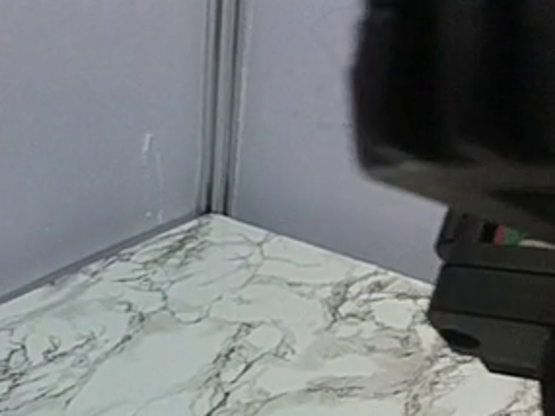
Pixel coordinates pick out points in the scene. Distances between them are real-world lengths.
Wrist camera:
The segment joining point x=69, y=208 and point x=189, y=96 has a length of 19.7 cm.
Point x=306, y=137 and point x=554, y=407 sit about 63.8 cm from each other.
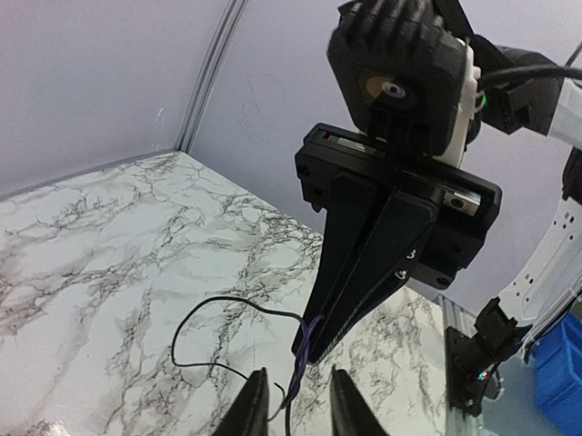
The segment joining point x=462, y=399 and point x=536, y=42 has a length of 65.4 cm.
Point x=89, y=370 and point x=44, y=275 sit about 13.4 cm from each other.
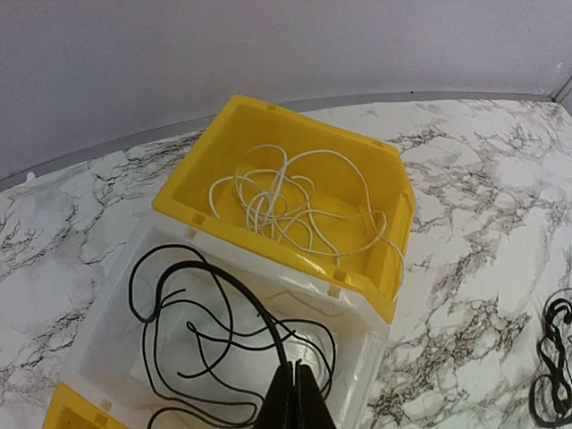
The segment joining point x=237, y=255 and point x=95, y=367 has a length of 11.2 cm.
Point x=381, y=383 and point x=140, y=52 sit about 36.5 cm from each other.
